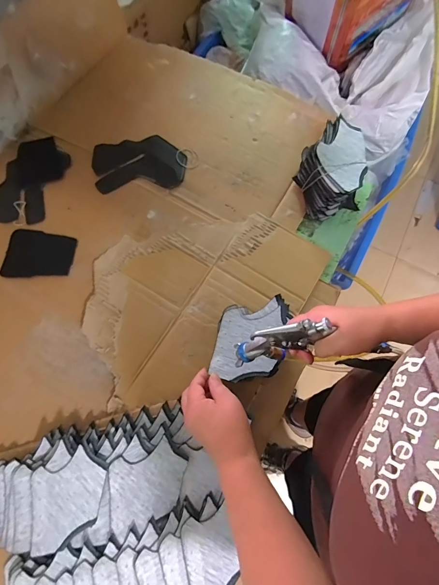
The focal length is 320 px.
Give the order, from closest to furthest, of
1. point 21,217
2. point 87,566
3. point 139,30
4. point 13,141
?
point 87,566
point 21,217
point 13,141
point 139,30

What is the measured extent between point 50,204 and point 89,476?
0.491 metres

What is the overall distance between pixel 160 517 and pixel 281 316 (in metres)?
0.332

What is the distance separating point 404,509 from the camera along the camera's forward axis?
0.198 m

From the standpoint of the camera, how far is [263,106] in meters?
0.716

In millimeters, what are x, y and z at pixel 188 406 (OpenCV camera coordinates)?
(-39, 145, 407)

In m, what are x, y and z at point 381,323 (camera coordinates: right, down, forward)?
(0.186, 0.035, 0.368)

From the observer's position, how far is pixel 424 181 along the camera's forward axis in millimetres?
1592

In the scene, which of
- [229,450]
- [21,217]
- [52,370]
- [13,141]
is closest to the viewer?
[229,450]

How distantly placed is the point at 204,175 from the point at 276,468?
975 mm

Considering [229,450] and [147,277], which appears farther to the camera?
[147,277]

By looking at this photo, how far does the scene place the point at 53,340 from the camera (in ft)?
1.824

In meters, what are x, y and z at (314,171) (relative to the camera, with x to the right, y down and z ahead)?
(0.176, -0.222, 0.590)

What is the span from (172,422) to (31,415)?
0.234 m

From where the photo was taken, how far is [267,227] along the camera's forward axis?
24.77 inches

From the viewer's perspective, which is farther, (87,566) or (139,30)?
(139,30)

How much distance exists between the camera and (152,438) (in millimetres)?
479

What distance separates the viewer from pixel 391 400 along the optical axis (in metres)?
0.258

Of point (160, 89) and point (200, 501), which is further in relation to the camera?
point (160, 89)

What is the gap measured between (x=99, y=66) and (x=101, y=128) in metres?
0.206

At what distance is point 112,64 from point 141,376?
0.730 metres

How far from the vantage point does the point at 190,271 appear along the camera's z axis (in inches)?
23.31

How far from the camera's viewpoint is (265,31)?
866mm
